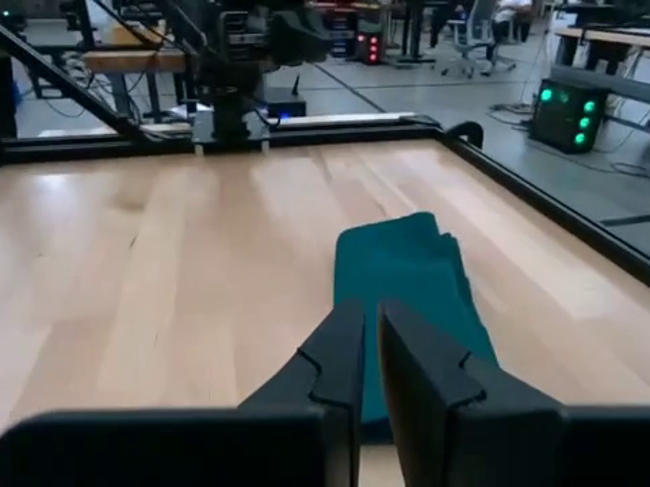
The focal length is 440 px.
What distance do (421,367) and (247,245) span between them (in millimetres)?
411

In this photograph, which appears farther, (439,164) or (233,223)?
(439,164)

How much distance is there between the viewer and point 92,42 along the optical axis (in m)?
1.878

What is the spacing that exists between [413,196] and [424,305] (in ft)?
0.829

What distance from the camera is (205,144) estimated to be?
71.8 cm

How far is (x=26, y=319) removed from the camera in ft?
1.192

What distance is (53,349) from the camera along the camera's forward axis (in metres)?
0.334

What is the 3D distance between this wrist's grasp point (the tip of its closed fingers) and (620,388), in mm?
288

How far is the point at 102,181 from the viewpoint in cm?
61.9

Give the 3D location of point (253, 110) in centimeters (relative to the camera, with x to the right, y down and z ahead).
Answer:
(-11.8, -22.3, 73.9)

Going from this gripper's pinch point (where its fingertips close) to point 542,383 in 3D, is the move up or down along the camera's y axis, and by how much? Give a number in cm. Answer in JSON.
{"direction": "down", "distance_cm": 8.1}

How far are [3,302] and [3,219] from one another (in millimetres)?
185

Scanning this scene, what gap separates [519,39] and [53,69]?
5.462m

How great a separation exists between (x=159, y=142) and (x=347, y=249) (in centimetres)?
43.8

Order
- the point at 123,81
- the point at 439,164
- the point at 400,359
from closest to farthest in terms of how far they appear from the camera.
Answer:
1. the point at 400,359
2. the point at 439,164
3. the point at 123,81

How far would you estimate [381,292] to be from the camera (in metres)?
0.380

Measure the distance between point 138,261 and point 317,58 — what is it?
30.3 cm

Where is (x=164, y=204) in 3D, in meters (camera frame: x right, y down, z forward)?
(-0.201, -0.048, 0.556)

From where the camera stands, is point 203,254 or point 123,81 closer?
point 203,254

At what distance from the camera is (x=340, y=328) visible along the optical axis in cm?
8.5

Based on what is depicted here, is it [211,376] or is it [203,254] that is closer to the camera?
[211,376]

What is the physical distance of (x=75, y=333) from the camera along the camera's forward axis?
350 mm

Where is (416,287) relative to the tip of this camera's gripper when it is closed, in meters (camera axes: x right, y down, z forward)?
(0.067, 0.020, 0.272)

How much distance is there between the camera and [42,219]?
52.1 centimetres

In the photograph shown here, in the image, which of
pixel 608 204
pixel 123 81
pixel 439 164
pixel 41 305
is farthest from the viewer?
pixel 608 204

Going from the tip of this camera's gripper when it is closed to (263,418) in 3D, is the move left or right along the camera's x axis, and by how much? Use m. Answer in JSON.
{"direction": "left", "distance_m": 0.018}

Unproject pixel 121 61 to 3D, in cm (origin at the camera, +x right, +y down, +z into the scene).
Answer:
(-82.4, -73.7, 178.9)
